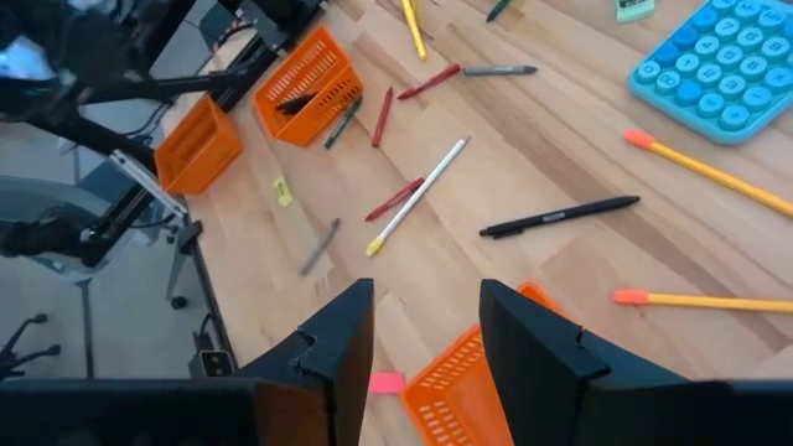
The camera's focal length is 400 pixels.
In the left-right direction, how far is the blue calculator from the fingers (cm)? Reply in plain English.
Maybe 25.3 cm to the right.
How far past the fingertips, in the pointing direction, is the blue calculator (cm)? Reply in plain English.
25.3 cm ahead.
What forward distance along the tool axis separates the fingertips from the black pen located at (x=511, y=228) (cm)? Reply in plain English.
27.4 cm in the pointing direction.
Determine the left-right offset of the black pen located at (x=511, y=228) from the fingertips. (in cm) Reply in plain English.
Roughly 10.6 cm to the right for the black pen located at (x=511, y=228).
